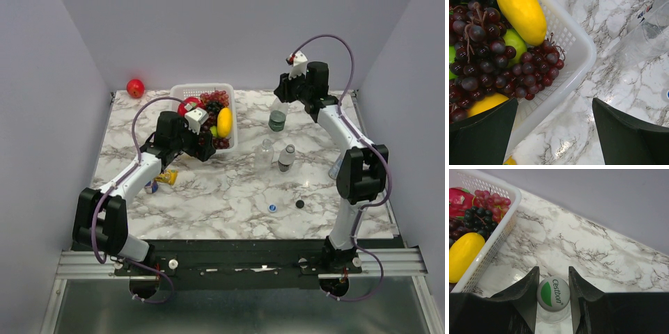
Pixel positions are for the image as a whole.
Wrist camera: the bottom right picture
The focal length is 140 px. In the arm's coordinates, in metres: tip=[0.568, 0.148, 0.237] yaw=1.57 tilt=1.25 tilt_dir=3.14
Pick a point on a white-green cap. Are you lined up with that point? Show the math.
White-green cap: at (553, 294)
Spot straight below the gripper: (556, 290)
Gap right in the picture ≈ 0.000 m
Gap up in the picture ≈ -0.028 m
Picture right, in the arm's axes = (cos(yaw), sin(yaw)) = (cos(1.57), sin(1.57)) = (0.001, 1.000)
Picture up, in the arm's axes = (-sin(yaw), cos(yaw)) = (-1.000, 0.001)
Move = gap right × picture right + gap up × picture up = 0.000 × (0.001, 1.000) + (-0.028) × (-1.000, 0.001) = (0.028, 0.000) m
New position = tip + move = (0.568, 0.148) + (0.028, 0.000) = (0.596, 0.148) m
Distance to move = √(0.028² + 0.000²) = 0.028 m
Lined up (within 0.02 m)? 0.028 ≥ 0.02, so no
